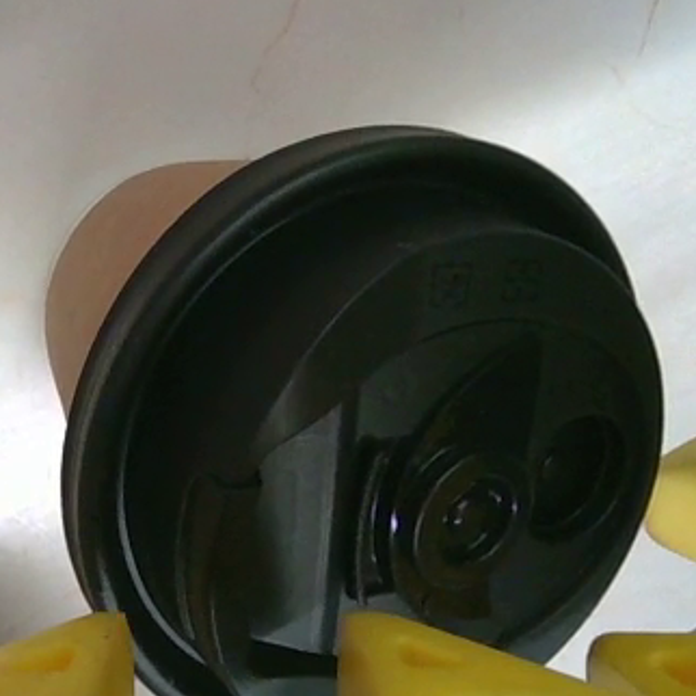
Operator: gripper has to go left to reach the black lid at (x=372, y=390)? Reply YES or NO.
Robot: NO
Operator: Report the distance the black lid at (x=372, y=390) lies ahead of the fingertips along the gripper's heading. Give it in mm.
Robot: Estimated 13 millimetres.
